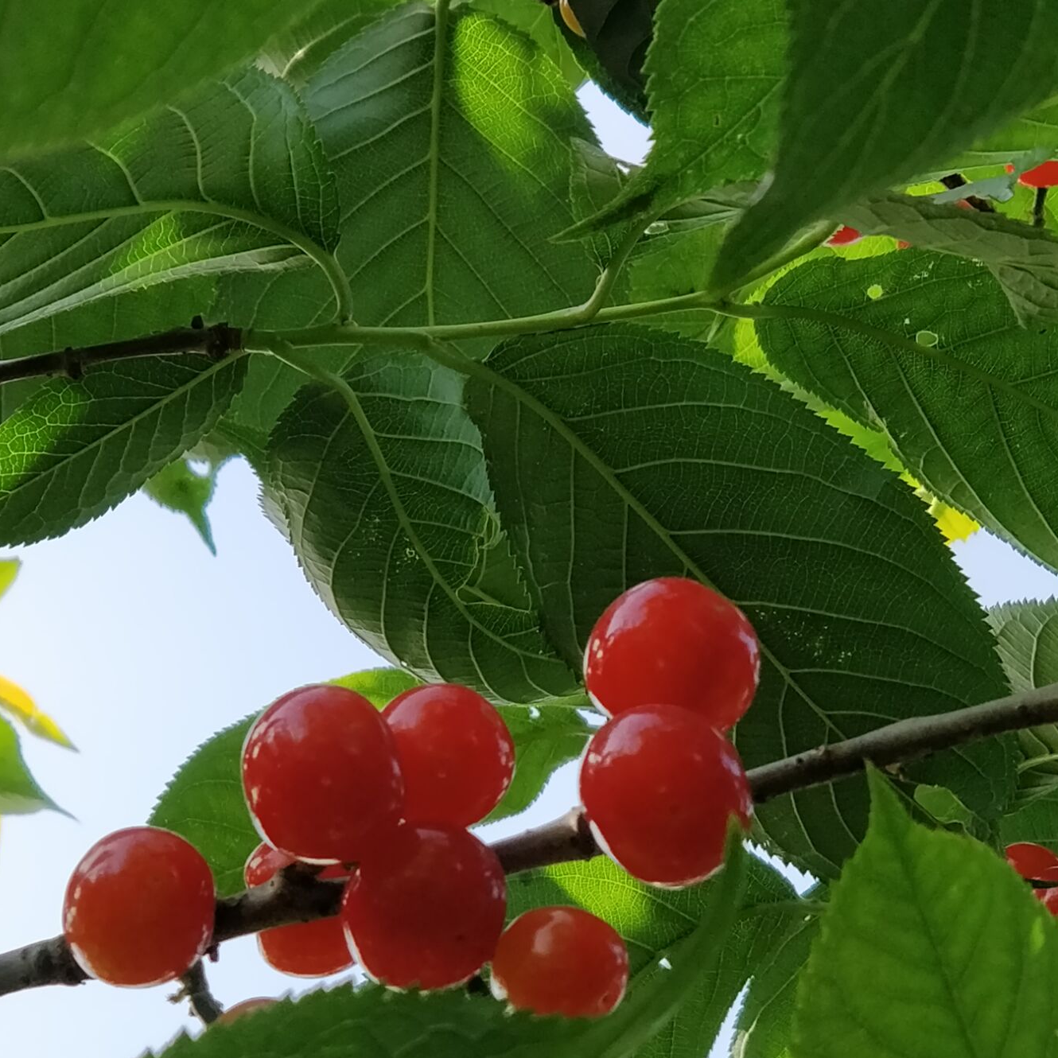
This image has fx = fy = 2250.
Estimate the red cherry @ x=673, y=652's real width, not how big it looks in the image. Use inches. 0.7
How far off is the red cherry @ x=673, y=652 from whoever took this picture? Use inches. 9.3
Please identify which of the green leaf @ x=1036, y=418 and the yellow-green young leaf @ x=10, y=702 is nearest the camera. green leaf
